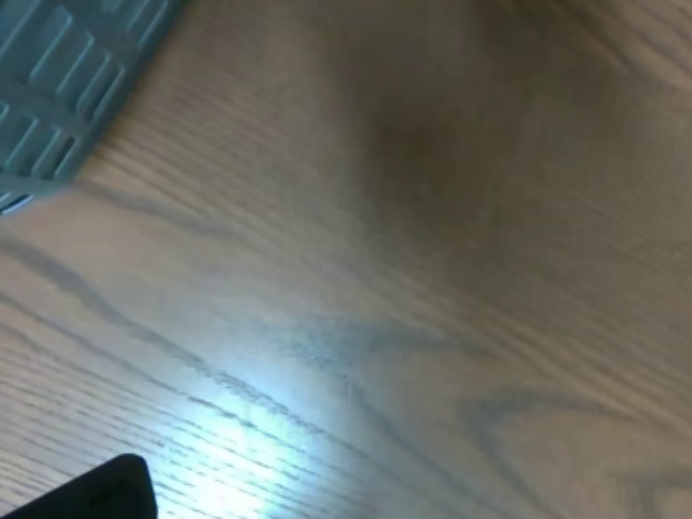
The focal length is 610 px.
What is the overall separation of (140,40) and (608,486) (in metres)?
0.338

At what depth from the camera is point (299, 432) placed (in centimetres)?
33.4

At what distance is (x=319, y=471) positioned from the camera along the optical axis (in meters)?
0.333

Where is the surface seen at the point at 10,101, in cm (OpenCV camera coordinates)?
(-11.1, -5.3, 22.3)

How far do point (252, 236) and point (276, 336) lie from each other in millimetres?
55

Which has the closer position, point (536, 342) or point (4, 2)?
point (4, 2)

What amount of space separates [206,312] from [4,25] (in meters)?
0.172

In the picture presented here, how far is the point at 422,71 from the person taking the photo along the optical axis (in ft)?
1.098

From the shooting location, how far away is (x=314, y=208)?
0.335 metres

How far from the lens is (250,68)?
1.102ft

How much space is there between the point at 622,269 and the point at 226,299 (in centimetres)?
22.2

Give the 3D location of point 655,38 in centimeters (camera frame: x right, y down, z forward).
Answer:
(18.1, -13.0, 33.4)

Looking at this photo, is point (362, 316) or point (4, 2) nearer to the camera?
point (4, 2)

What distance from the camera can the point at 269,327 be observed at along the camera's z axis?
1.098 ft

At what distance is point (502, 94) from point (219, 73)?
0.154 meters

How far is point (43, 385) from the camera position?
1.102 feet

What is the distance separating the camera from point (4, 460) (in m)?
0.336

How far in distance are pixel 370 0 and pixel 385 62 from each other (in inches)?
1.35

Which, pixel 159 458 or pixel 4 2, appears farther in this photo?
pixel 159 458

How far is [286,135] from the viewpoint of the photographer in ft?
1.101

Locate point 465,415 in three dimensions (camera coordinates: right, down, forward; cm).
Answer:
(6.7, 8.8, 33.3)
